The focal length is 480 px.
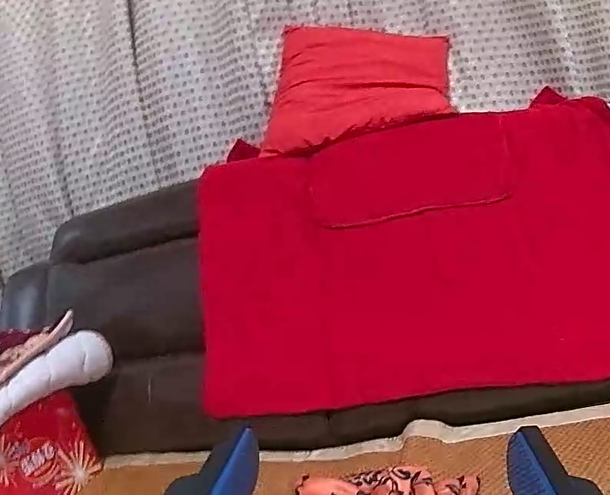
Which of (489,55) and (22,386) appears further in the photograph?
(489,55)

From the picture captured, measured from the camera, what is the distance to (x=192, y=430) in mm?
825

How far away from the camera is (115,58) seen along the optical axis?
3.771 feet

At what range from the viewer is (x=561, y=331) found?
27.45 inches

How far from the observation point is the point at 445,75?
43.08 inches

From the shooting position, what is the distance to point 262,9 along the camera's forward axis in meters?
1.09

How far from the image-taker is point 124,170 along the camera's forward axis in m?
1.22

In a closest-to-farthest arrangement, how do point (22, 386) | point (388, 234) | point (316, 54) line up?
point (22, 386) → point (388, 234) → point (316, 54)

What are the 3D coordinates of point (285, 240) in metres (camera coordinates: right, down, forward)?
(-0.037, -0.012, 0.900)

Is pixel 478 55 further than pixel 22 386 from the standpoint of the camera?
Yes

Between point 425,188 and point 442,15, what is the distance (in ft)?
1.87

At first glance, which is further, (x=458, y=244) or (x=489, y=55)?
(x=489, y=55)

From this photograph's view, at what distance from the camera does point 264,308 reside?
2.823 ft

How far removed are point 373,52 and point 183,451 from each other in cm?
96.1

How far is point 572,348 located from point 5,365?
94.6 cm

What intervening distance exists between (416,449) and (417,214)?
0.41 meters

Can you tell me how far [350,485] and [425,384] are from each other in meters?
0.26

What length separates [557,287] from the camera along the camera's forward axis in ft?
2.38

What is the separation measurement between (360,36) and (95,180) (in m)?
0.80

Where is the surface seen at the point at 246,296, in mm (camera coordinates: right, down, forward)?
(-109, 89, 879)

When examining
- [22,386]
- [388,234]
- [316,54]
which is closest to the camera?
[22,386]

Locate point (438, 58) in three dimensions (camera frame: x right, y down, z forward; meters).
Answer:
(0.318, -0.483, 1.099)

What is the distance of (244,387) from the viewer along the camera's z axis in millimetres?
815
